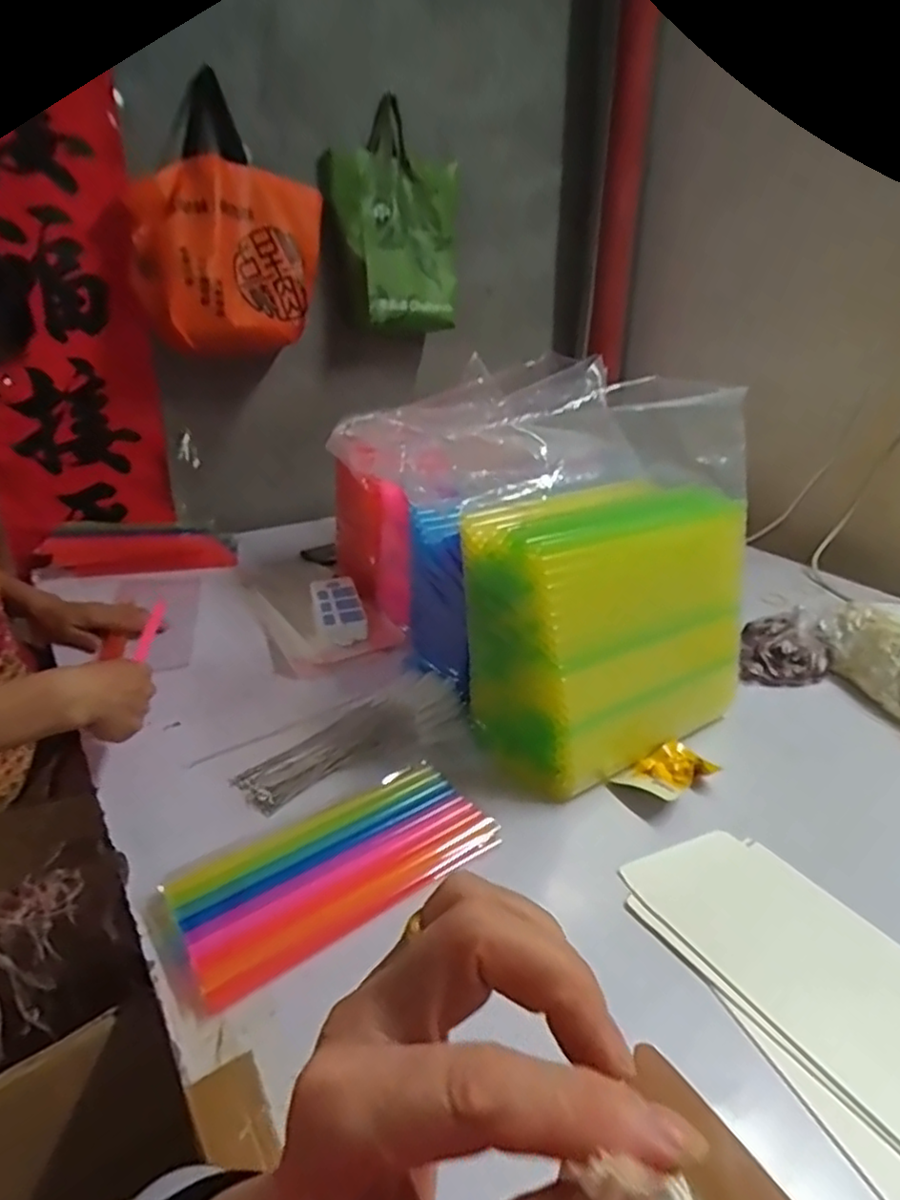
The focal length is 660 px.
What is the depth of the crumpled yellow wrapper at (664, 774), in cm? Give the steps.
Edge pixels: (610, 781), (719, 767)
Physical size ≈ 11.5 cm
Apparent size = sqrt((719 - 610)^2 + (781 - 767)^2) = 110 px
Distance = focal length * physical size / apparent size = 660 * 11.5 / 110 = 69.0 cm
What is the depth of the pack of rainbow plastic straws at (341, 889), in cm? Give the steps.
Edge pixels: (176, 978), (472, 802)
Physical size ≈ 29.7 cm
Apparent size = sqrt((472 - 176)^2 + (978 - 802)^2) = 344 px
Distance = focal length * physical size / apparent size = 660 * 29.7 / 344 = 57.0 cm
